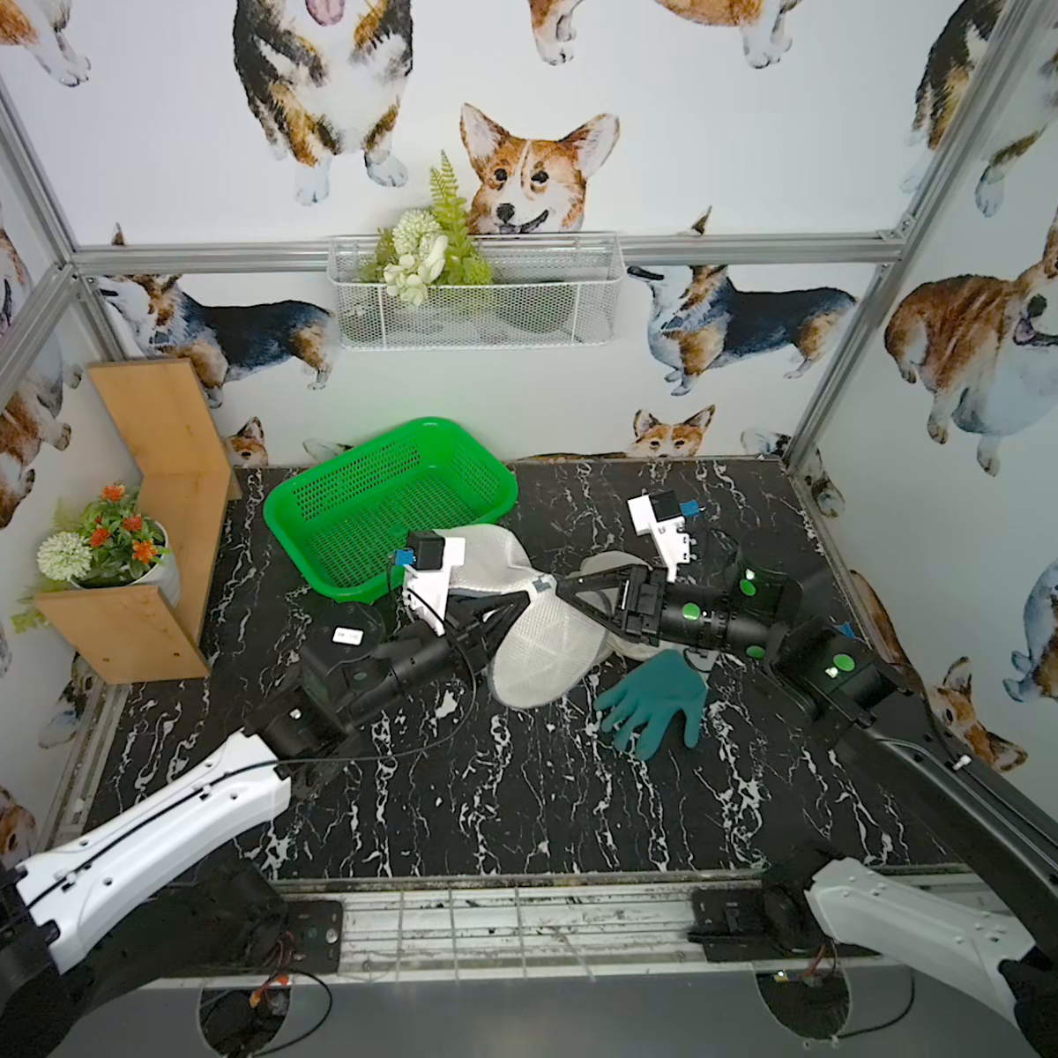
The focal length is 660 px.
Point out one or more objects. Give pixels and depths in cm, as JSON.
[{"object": "potted flower plant", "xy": [113, 542], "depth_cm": 83.9}, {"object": "wooden shelf", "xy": [128, 634], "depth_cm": 85.3}, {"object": "green rubber glove", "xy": [666, 683], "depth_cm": 94.5}, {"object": "white flower fern bouquet", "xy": [420, 253], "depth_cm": 80.9}, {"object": "green plastic basket", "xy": [342, 518], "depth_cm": 115.3}]
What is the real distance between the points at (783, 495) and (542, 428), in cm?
45.3
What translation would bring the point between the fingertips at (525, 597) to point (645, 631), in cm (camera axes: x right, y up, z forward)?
9.6, -2.0, -8.8
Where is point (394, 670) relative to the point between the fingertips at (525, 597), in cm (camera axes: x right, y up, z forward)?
-12.5, -5.7, -7.3
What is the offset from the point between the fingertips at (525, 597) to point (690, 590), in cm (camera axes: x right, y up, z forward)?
14.4, 1.4, -6.2
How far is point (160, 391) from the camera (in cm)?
99.7
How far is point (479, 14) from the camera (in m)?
0.752
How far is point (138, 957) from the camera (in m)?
0.521
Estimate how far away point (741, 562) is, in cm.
54.3
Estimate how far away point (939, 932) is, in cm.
52.8
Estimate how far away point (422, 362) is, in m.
1.113
